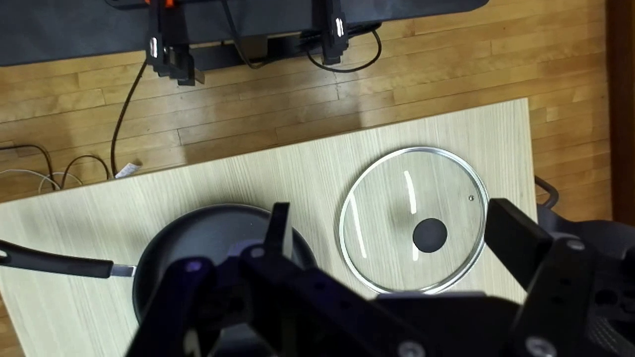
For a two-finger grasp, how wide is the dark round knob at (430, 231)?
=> 5.7 centimeters.
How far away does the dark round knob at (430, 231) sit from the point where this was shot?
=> 57.6 centimeters.
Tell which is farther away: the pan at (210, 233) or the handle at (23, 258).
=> The pan.
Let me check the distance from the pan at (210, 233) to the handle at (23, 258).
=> 23.7 centimeters.
